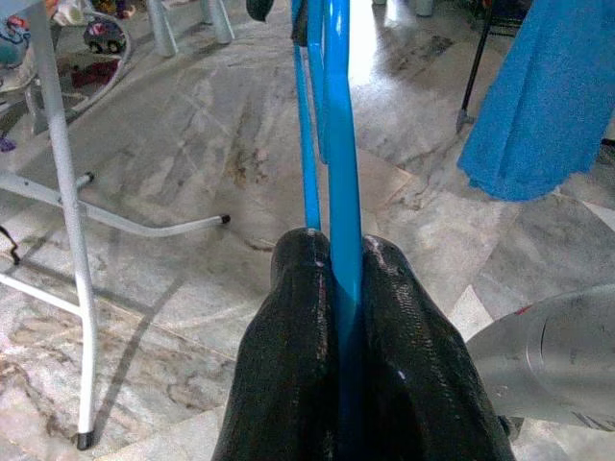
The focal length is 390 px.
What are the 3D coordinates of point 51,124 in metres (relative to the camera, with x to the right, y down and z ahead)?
(-0.403, -0.168, 0.598)

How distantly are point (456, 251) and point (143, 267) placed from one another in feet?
2.652

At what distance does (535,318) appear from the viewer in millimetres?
321

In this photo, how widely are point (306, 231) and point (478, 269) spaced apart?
99.0 cm

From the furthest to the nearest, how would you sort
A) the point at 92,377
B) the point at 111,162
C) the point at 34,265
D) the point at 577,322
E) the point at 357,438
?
the point at 111,162
the point at 34,265
the point at 92,377
the point at 577,322
the point at 357,438

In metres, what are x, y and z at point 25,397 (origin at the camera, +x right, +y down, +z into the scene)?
(-0.604, 0.346, 0.818)

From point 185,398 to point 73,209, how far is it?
0.434 m

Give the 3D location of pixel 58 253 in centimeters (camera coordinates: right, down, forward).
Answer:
(-67.2, 5.4, 102.5)

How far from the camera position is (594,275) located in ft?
3.143

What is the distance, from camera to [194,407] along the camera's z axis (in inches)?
31.33

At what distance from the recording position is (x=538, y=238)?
1027 mm

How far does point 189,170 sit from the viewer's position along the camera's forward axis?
1217mm

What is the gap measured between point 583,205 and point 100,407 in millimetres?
1308

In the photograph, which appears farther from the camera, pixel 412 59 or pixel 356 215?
pixel 412 59

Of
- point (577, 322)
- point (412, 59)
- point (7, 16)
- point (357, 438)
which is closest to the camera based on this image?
point (357, 438)

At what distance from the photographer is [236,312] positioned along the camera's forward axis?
36.21 inches

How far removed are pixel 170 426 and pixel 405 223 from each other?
0.741m

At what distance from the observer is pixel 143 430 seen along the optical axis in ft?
2.530

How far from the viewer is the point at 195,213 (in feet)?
3.630

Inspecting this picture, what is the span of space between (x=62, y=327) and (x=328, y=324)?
1050mm

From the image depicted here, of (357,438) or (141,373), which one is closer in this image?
(357,438)

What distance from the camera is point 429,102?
1.406 m

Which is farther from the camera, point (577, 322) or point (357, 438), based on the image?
point (577, 322)
